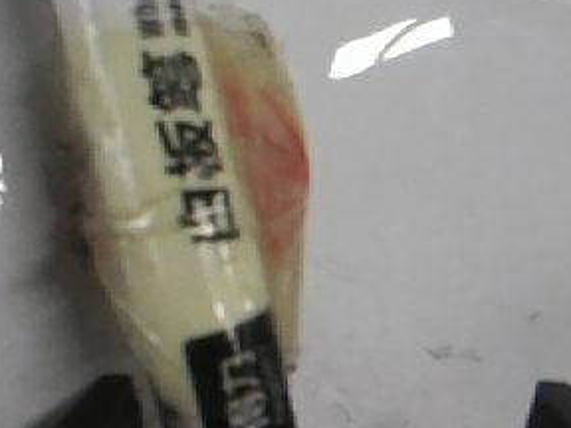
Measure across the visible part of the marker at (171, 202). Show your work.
Physical size ≈ 1.6 cm
Edge pixels: (100, 218), (245, 187)
Size in the image = √((245 − 100)² + (218 − 187)²) = 148 px
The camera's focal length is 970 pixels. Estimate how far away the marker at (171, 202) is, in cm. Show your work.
Distance = focal length × physical size / size in the image = 970 × 1.6 / 148 = 10.5 cm
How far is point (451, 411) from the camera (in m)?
0.163
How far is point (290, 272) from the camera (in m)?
0.126
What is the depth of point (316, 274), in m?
0.144
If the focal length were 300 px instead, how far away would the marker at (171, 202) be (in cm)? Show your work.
Distance = focal length × physical size / size in the image = 300 × 1.6 / 148 = 3.2 cm
